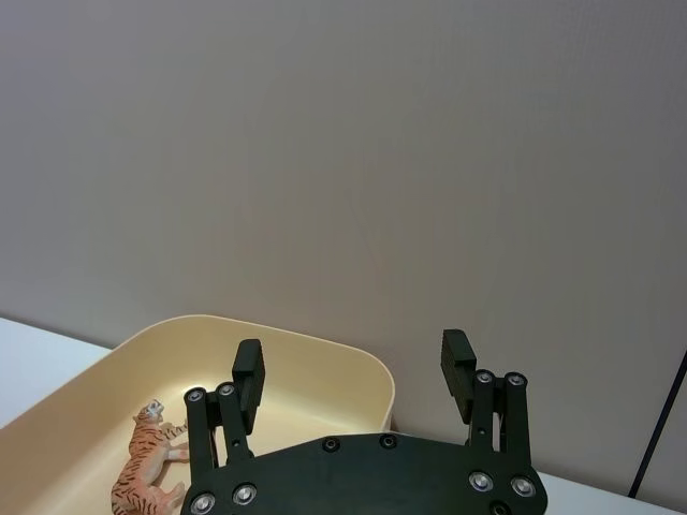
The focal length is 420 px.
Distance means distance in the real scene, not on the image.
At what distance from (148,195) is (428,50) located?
270mm

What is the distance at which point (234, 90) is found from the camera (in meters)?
0.304

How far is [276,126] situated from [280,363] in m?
0.216

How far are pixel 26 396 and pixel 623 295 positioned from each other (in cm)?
56.2

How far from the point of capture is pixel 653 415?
0.293 m

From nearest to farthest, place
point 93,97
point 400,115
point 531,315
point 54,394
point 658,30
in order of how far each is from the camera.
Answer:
point 658,30 < point 400,115 < point 531,315 < point 54,394 < point 93,97

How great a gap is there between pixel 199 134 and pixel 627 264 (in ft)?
1.029

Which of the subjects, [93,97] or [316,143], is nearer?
[316,143]

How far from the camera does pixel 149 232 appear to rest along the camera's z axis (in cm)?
40.1

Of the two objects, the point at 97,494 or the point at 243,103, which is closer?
the point at 243,103

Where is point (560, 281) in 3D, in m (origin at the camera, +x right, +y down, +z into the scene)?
(0.144, 0.016, 0.277)

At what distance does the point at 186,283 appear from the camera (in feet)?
1.359

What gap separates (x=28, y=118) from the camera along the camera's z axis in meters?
0.393

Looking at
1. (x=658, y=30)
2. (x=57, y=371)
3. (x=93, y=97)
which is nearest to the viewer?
(x=658, y=30)

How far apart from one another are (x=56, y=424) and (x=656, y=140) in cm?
44.8

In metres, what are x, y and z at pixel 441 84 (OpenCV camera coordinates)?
(0.060, -0.104, 0.252)

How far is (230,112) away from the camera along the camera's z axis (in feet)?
1.026

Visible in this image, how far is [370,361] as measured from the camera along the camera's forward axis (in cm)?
35.5

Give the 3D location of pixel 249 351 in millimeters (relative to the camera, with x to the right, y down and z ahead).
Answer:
(-36, 37, 165)

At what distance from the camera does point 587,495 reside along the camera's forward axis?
325 millimetres

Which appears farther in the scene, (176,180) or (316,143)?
(176,180)

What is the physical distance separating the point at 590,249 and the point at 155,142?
1.103 ft

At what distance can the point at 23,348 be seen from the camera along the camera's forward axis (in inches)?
20.29
